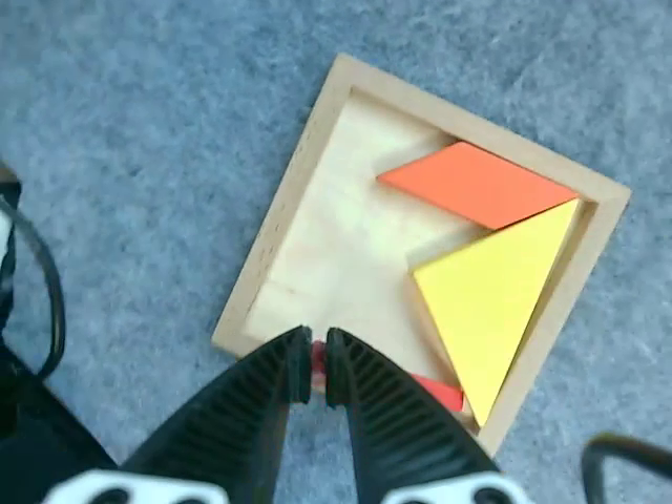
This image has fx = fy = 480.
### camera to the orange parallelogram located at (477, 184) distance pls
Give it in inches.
7.3

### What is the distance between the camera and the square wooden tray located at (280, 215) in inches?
7.4

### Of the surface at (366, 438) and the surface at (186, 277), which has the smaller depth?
surface at (366, 438)

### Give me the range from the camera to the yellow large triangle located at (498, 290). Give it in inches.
7.5

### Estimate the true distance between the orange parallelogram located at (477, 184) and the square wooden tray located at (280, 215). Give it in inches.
3.1

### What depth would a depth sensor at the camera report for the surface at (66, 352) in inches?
7.5

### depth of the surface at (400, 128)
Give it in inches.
7.4

